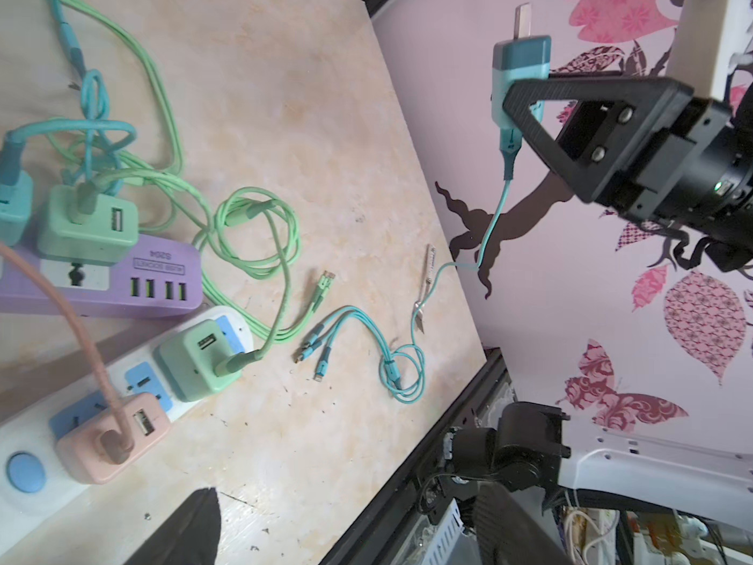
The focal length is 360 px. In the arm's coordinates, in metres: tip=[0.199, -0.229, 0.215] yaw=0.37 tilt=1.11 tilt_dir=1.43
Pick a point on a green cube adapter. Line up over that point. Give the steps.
Green cube adapter: pixel (198, 360)
Going straight down, the gripper lands at: (110, 495)
Offset right in the picture ≈ 0.011 m
Offset up in the picture ≈ 0.069 m
Picture right, in the arm's axes = (cos(yaw), sin(yaw)) = (cos(0.37), sin(0.37)) = (0.932, 0.362)
Picture up, in the arm's axes = (-sin(yaw), cos(yaw)) = (-0.362, 0.932)
Move = offset right * picture right + offset up * picture up = 0.011 * (0.932, 0.362) + 0.069 * (-0.362, 0.932) = (-0.015, 0.068) m
Goal = tip + move = (0.199, -0.229) + (-0.015, 0.068) = (0.184, -0.161) m
Distance to move = sqrt((-0.015)^2 + 0.068^2) = 0.070 m
Lined up already (within 0.02 m)? 0.070 >= 0.02, so no
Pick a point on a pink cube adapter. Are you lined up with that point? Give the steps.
Pink cube adapter: pixel (82, 452)
Going straight down, the gripper lands at: (110, 495)
Offset right in the picture ≈ -0.035 m
Offset up in the picture ≈ 0.019 m
Picture right, in the arm's axes = (cos(yaw), sin(yaw)) = (cos(0.37), sin(0.37)) = (0.932, 0.362)
Picture up, in the arm's axes = (-sin(yaw), cos(yaw)) = (-0.362, 0.932)
Move = offset right * picture right + offset up * picture up = -0.035 * (0.932, 0.362) + 0.019 * (-0.362, 0.932) = (-0.039, 0.005) m
Goal = tip + move = (0.199, -0.229) + (-0.039, 0.005) = (0.160, -0.224) m
Distance to move = sqrt((-0.039)^2 + 0.005^2) = 0.039 m
Lined up (within 0.02 m)? 0.039 >= 0.02, so no
